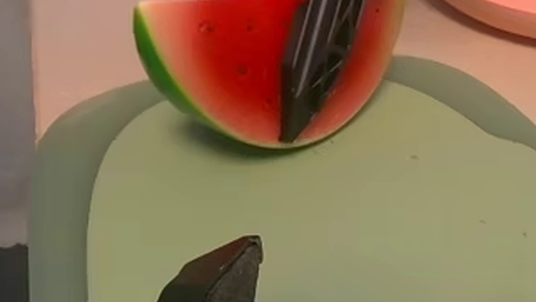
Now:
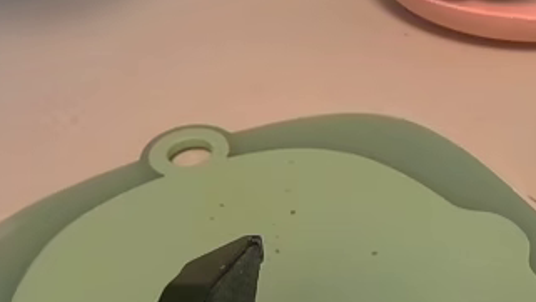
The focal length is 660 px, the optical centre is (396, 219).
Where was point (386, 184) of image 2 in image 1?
[431, 111]
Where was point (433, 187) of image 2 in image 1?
[471, 120]
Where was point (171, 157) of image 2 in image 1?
hidden
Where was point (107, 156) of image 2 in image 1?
hidden
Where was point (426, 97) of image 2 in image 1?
[472, 58]
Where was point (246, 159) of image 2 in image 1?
hidden
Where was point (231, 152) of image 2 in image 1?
hidden
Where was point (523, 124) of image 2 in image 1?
out of view
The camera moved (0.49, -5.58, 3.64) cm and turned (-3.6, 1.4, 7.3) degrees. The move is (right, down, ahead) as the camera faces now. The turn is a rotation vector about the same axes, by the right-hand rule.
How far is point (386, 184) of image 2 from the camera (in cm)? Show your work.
Match in image 1: (431, 111)
Lens distortion: small
With the camera's turn undone = (431, 111) rotated by (3.6, -1.4, -7.3) degrees = (398, 66)
Disparity in y = 66 - 184 = -118 px
Pixels from centre = 66 - 219 = -153 px
Depth = (focal length * move down - pixels from centre * move ahead) / disparity = (660 * (-5.58) - (-153) * 3.64) / (-118) = (-3682.8 - (-556.92)) / (-118) = -3125.88 / (-118) = 26.5 cm
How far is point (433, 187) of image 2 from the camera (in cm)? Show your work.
Match in image 1: (471, 120)
Lens distortion: small
With the camera's turn undone = (471, 120) rotated by (3.6, -1.4, -7.3) degrees = (440, 70)
Disparity in y = 70 - 187 = -117 px
Pixels from centre = 70 - 219 = -149 px
Depth = (focal length * move down - pixels from centre * move ahead) / disparity = (660 * (-5.58) - (-149) * 3.64) / (-117) = (-3682.8 - (-542.36)) / (-117) = -3140.44 / (-117) = 26.8 cm
